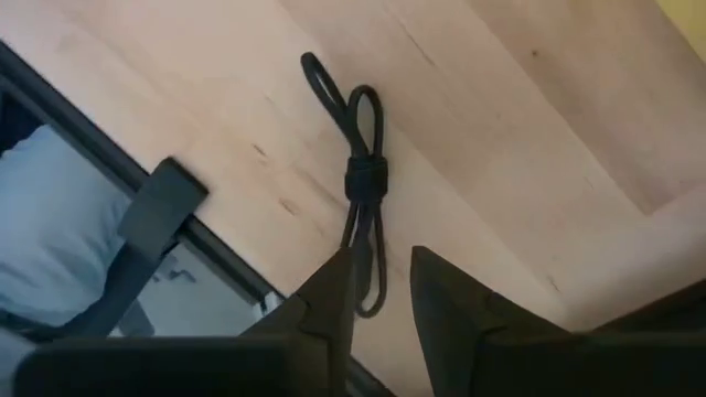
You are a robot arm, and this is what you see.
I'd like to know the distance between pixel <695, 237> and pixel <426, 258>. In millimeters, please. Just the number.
127
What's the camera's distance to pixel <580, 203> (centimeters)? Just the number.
14.6
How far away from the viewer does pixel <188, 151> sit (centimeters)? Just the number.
17.2
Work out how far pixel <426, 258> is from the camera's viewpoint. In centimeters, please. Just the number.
9.6
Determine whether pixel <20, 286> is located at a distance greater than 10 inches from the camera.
yes
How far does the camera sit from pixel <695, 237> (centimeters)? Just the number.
14.2
